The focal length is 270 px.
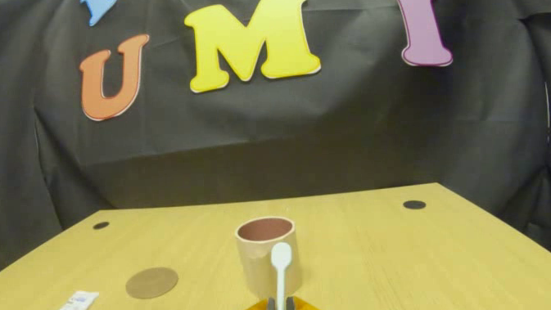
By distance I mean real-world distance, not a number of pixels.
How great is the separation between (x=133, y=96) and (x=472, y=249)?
93.0 cm

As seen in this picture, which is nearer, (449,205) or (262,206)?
(449,205)

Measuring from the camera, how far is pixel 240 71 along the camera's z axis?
664 mm

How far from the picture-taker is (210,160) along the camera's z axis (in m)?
0.694

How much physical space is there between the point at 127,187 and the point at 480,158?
3.560 feet

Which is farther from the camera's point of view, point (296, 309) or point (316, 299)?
point (316, 299)

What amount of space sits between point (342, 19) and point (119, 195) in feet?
2.958

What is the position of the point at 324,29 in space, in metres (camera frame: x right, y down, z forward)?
(0.125, -0.383, 0.615)

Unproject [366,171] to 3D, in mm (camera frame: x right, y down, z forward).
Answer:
(241, 45, 665)

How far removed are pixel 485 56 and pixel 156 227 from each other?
3.465ft

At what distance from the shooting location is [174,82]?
26.88 inches

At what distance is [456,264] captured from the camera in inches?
11.32

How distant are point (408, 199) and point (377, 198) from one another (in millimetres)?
79

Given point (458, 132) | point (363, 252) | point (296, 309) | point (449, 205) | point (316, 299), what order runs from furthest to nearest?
point (458, 132) > point (449, 205) > point (363, 252) > point (316, 299) > point (296, 309)

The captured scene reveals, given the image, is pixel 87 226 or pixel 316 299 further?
pixel 87 226

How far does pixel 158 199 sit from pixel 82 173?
0.338 meters

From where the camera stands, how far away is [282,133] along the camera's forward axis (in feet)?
2.192

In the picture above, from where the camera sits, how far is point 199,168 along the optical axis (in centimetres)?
70.0

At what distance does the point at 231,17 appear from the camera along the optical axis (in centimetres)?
64.6

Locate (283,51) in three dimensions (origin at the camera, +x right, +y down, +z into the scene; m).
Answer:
(0.019, -0.313, 0.640)

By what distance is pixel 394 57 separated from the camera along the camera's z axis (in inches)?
23.15

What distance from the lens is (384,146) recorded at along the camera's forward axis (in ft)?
2.117

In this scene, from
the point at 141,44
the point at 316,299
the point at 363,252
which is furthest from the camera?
the point at 141,44
